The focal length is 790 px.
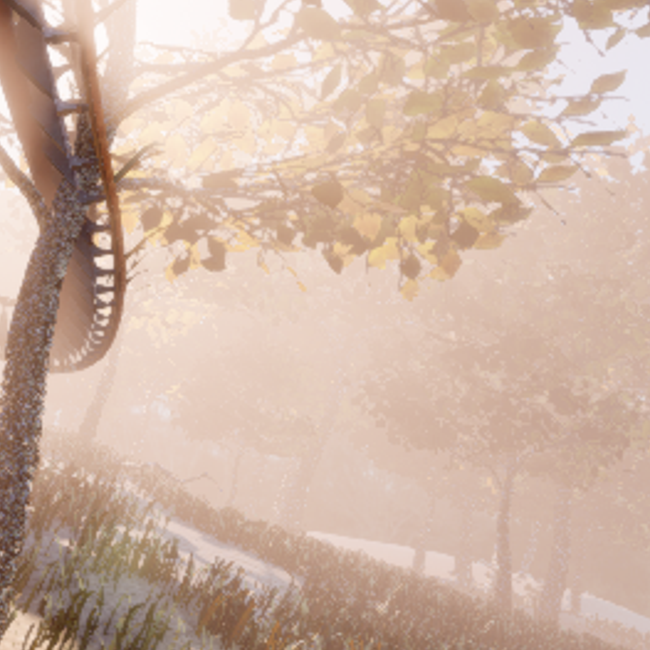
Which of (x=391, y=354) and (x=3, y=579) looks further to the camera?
(x=391, y=354)

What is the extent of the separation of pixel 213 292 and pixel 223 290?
0.93 m

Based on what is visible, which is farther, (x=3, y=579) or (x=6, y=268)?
(x=6, y=268)

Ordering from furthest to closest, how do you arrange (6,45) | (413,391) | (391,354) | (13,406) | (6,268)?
(6,268), (391,354), (413,391), (13,406), (6,45)

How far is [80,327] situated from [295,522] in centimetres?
4207

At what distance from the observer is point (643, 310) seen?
161 feet

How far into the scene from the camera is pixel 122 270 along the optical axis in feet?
42.3

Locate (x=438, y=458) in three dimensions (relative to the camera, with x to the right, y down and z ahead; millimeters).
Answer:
(9539, 12392, 78040)

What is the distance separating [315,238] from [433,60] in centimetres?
382

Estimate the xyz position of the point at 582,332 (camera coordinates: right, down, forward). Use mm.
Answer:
(14261, 416, 51342)

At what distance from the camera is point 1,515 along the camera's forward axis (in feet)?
29.4

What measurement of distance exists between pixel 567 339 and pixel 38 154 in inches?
1964

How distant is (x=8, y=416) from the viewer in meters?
9.43

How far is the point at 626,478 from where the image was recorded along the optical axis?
242 feet

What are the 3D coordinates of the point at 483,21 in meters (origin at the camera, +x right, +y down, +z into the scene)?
(1.95, -4.06, 11.30)

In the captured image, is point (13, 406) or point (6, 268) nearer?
point (13, 406)

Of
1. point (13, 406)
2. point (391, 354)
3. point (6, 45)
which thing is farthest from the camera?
point (391, 354)

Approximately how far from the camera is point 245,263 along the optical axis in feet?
140

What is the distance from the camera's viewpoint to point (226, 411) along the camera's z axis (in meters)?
51.8

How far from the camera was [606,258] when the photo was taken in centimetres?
5941

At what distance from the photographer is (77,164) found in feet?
30.7

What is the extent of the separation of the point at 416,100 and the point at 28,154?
17.8 ft

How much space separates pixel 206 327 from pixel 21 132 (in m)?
63.5
